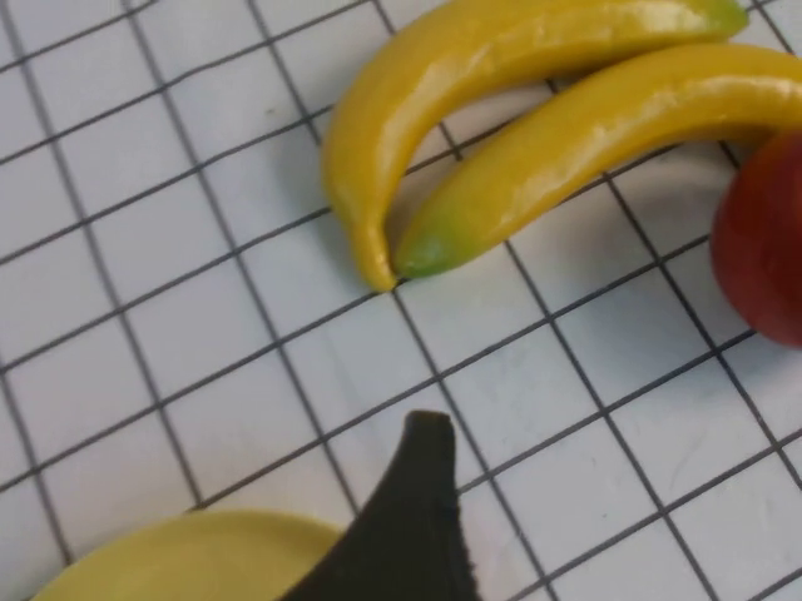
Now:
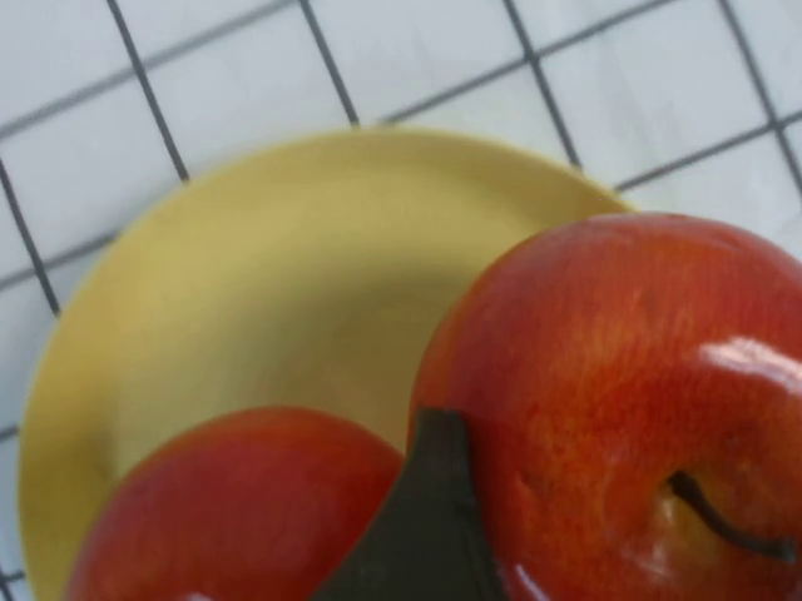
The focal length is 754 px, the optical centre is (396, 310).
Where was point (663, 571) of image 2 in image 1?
out of view
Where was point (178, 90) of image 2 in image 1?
[64, 484]
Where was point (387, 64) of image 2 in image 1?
[221, 452]
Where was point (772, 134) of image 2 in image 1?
[487, 481]
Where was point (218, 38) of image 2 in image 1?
[95, 443]
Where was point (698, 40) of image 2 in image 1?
hidden
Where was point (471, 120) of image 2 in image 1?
[283, 487]
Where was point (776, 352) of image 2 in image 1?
out of view
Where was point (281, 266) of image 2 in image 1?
out of view
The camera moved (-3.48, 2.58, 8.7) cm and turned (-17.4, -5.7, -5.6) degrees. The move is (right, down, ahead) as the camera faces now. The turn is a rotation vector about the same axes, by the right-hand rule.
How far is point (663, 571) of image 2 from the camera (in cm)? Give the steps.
Same point in image 1: out of view, so can't triangulate
Depth by eye ≈ 9.8 cm
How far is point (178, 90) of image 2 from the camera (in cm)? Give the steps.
Same point in image 1: (64, 484)
Lens distortion: small
Corrected for the turn = (64, 484) rotated by (17.4, 5.7, 5.6) degrees = (151, 222)
Shift in y = 222 - 90 = 132 px
Pixels from centre = 222 - 310 = -88 px
Depth = (focal length · move down - pixels from centre · move ahead) / shift = (754 · 2.58 - (-88) · 8.7) / 132 = (1945.32 - (-765.6)) / 132 = 2710.92 / 132 = 20.5 cm
